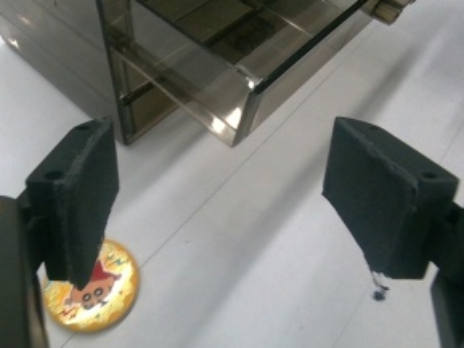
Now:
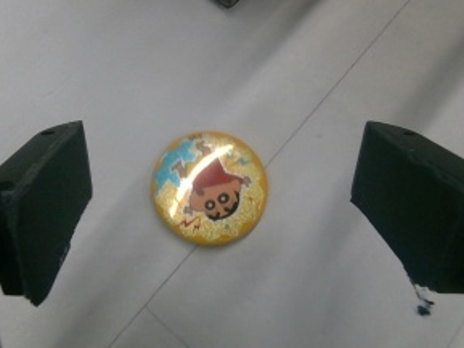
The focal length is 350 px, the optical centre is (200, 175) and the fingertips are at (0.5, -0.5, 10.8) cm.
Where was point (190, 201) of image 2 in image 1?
[71, 294]
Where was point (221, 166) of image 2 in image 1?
[101, 266]
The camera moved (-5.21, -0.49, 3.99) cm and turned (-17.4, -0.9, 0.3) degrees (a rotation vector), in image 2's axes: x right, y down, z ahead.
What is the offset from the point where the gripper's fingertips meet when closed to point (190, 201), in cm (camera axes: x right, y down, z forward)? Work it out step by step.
Match in image 1: (71, 294)
Lens distortion: small
Without the rotation = (71, 294) rotated by (17.4, 0.9, -0.3) degrees = (84, 184)
Parallax in x = 84 - 190 = -106 px
Pixels from centre = 84 - 200 = -116 px
Depth = (focal length * move right - pixels from centre * move ahead) / parallax = (350 * (-5.21) - (-116) * 3.99) / (-106) = (-1823.5 - (-462.84)) / (-106) = -1360.66 / (-106) = 12.8 cm
Right of the camera = (x - centre x) * depth / focal length = (190 - 200) * 12.8 / 350 = -0.4 cm
Down from the camera = (y - centre y) * depth / focal length = (201 - 175) * 12.8 / 350 = 1.0 cm
From the fingertips = (right, down, depth) - fingertips = (-0.4, 1.0, 12.8) - (0.5, -0.5, 10.8) = (-0.9, 1.5, 2.0) cm
Between the fingers? no
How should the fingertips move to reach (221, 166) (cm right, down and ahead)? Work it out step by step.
Match in image 1: (101, 266)
Lens distortion: small
Without the rotation = (101, 266) rotated by (17.4, 0.9, -0.3) degrees = (110, 158)
Parallax in x = 110 - 221 = -111 px
Pixels from centre = 110 - 200 = -90 px
Depth = (focal length * move right - pixels from centre * move ahead) / parallax = (350 * (-5.21) - (-90) * 3.99) / (-111) = (-1823.5 - (-359.1)) / (-111) = -1464.4 / (-111) = 13.2 cm
Right of the camera = (x - centre x) * depth / focal length = (221 - 200) * 13.2 / 350 = 0.8 cm
Down from the camera = (y - centre y) * depth / focal length = (166 - 175) * 13.2 / 350 = -0.3 cm
From the fingertips = (right, down, depth) - fingertips = (0.8, -0.3, 13.2) - (0.5, -0.5, 10.8) = (0.3, 0.2, 2.4) cm
Between the fingers? no
